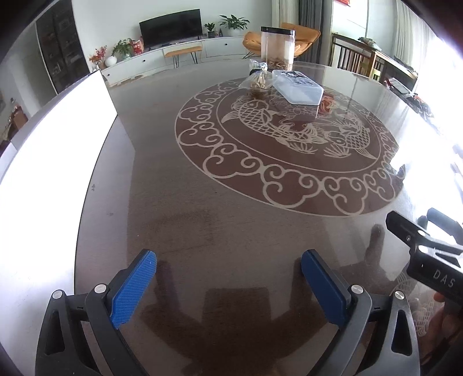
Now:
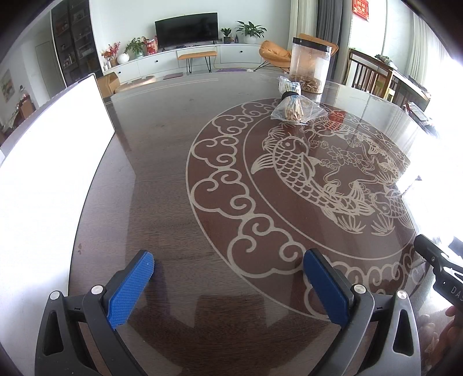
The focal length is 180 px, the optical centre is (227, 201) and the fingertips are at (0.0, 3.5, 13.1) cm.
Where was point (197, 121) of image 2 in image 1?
[182, 100]
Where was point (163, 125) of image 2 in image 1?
[153, 105]
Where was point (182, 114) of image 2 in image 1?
[171, 96]
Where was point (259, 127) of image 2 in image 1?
[230, 96]
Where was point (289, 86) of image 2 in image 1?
[256, 65]
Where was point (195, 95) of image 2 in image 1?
[180, 82]
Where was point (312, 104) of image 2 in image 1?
[271, 75]
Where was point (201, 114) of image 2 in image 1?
[185, 94]
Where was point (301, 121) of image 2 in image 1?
[263, 88]
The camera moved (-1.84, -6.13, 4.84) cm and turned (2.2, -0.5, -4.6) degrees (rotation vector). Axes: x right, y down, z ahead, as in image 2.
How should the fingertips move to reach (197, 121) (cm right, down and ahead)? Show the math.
In image 1: (182, 100)
Lens distortion: too large to triangulate
Depth ≈ 20.7 cm
Right of the camera ≈ -3.7 cm
Down from the camera ≈ -9.9 cm
From the fingertips = (right, down, depth) − fingertips = (-3.7, -9.9, 20.7) − (0.0, 3.5, 13.1) = (-3.7, -13.4, 7.6) cm
Between the fingers? no
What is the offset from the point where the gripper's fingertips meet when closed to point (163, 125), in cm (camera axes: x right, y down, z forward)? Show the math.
In image 1: (153, 105)
Lens distortion: too large to triangulate
Depth ≈ 20.8 cm
Right of the camera ≈ -8.2 cm
Down from the camera ≈ -9.9 cm
From the fingertips = (right, down, depth) − fingertips = (-8.2, -9.9, 20.8) − (0.0, 3.5, 13.1) = (-8.2, -13.4, 7.7) cm
Between the fingers? no
